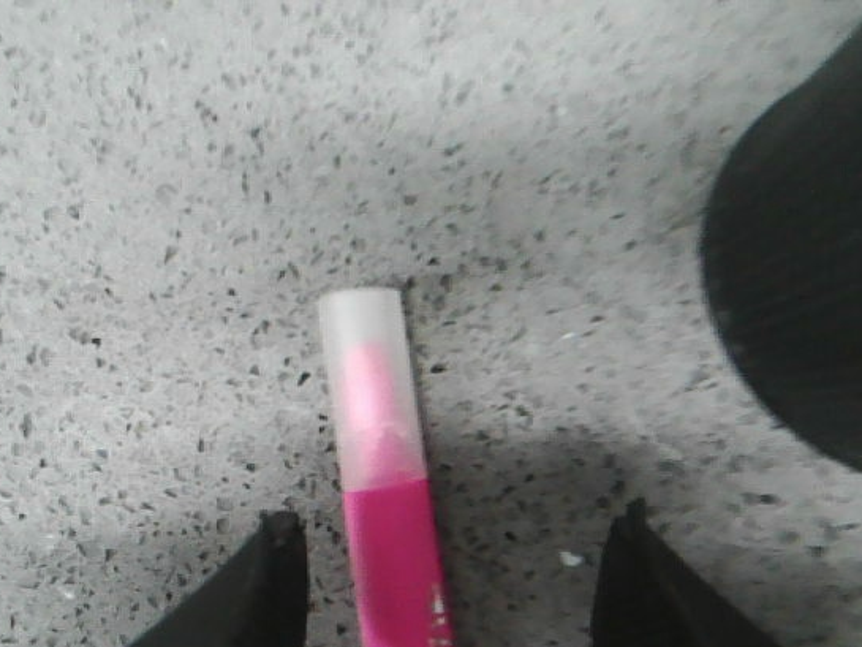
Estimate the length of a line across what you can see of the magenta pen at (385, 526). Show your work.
Physical span ≈ 1.5 cm
Edges: (347, 532), (434, 519)
Span in the image = √((434 - 347)² + (532 - 519)²) = 88 px
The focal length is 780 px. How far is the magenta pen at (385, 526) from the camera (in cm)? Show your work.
Distance = focal length × physical span / span in the image = 780 × 1.5 / 88 = 13.3 cm
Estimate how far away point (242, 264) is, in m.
0.149
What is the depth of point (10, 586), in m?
0.144
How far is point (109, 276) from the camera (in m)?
0.150
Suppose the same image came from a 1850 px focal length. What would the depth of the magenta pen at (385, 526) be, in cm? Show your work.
Distance = focal length × physical span / span in the image = 1850 × 1.5 / 88 = 31.5 cm
